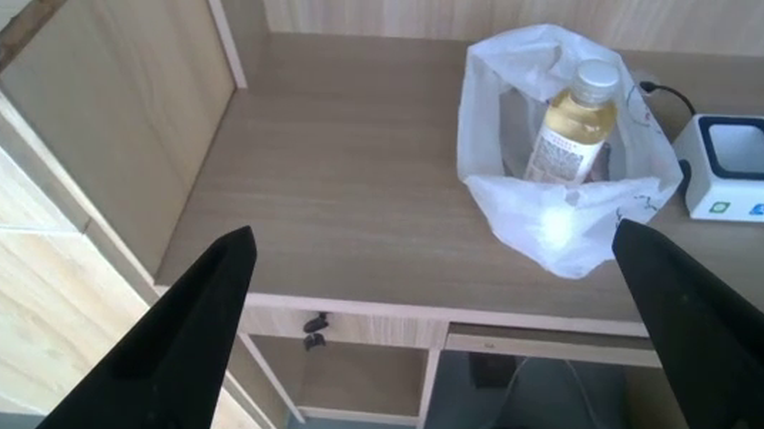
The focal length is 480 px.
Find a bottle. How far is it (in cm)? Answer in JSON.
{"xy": [580, 116], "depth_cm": 44.0}
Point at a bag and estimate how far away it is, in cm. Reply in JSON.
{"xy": [552, 220], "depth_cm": 43.6}
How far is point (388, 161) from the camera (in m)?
0.606
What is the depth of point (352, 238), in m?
0.540
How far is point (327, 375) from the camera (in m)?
1.073
